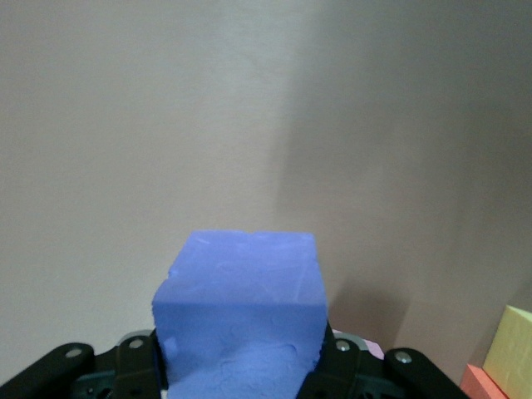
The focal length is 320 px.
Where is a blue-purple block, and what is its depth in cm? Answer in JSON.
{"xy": [241, 302], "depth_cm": 10.4}
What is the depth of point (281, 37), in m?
0.269
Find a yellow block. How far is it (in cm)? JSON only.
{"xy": [509, 361], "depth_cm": 25.2}
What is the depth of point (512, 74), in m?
0.261
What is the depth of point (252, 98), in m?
0.274
